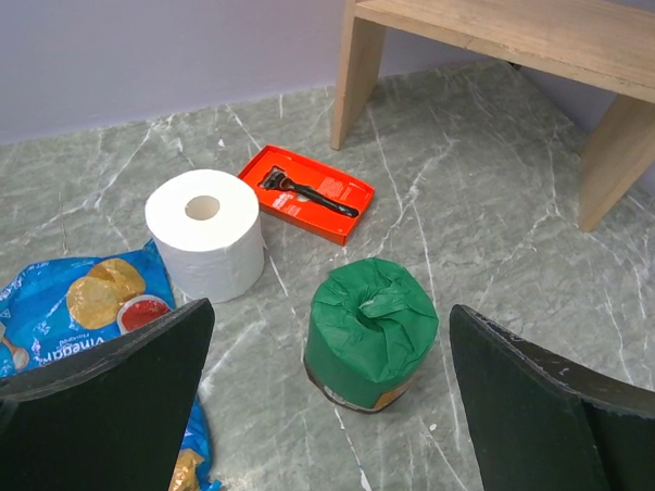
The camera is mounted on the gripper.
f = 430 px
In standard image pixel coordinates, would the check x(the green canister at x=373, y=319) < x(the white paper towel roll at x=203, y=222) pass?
No.
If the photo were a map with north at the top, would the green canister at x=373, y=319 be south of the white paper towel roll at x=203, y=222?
Yes.
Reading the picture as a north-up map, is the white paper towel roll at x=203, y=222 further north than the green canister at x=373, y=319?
Yes.
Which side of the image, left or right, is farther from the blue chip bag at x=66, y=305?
Right.
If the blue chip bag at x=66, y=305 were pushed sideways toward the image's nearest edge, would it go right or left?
Left.
